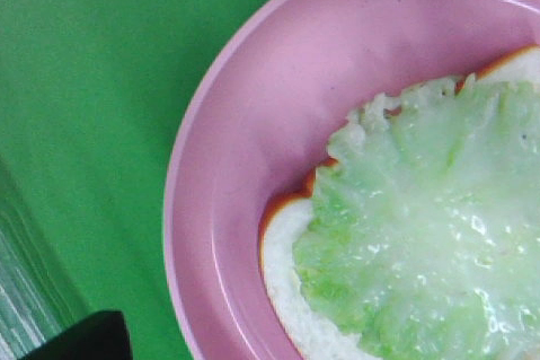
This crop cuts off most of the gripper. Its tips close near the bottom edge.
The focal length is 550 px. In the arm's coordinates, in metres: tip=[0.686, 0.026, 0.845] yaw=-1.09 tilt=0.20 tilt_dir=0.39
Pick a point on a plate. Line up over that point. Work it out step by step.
Plate: pixel (372, 24)
Where the gripper would land: (345, 248)
Gap right in the image: about 0.009 m
Gap up in the image: about 0.081 m
Image right, in the arm's axes = (cos(yaw), sin(yaw)) = (cos(-1.09), sin(-1.09)) = (0.462, -0.887)
Image up, in the arm's axes = (-sin(yaw), cos(yaw)) = (0.887, 0.462)
Move = gap right * image right + gap up * image up = 0.009 * (0.462, -0.887) + 0.081 * (0.887, 0.462) = (0.076, 0.029) m
Goal = tip + move = (0.686, 0.026) + (0.076, 0.029) = (0.762, 0.055) m
Length of the move = sqrt(0.076^2 + 0.029^2) = 0.081 m
Lined up already (within 0.02 m)? 0.081 >= 0.02, so no
